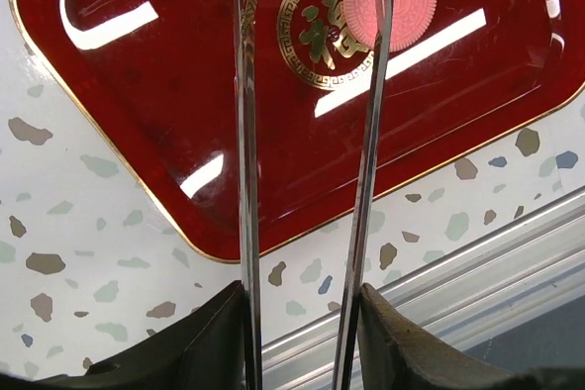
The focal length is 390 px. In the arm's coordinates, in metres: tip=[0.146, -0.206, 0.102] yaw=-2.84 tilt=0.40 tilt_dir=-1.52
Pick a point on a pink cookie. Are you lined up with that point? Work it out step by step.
Pink cookie: at (408, 14)
Going straight down, the gripper lands at: (291, 199)
Gap right in the picture ≈ 0.058 m
Gap up in the picture ≈ 0.097 m
Picture right, in the arm's axes = (cos(yaw), sin(yaw)) = (cos(-2.84), sin(-2.84)) = (-0.955, -0.297)
Picture up, in the arm's axes = (-sin(yaw), cos(yaw)) = (0.297, -0.955)
Move = gap right × picture right + gap up × picture up = 0.058 × (-0.955, -0.297) + 0.097 × (0.297, -0.955) = (-0.027, -0.110) m
Goal = tip + move = (0.146, -0.206) + (-0.027, -0.110) = (0.119, -0.316) m
Distance to move = √((-0.027)² + (-0.110)²) = 0.113 m
Lined up (within 0.02 m)? 0.113 ≥ 0.02, so no
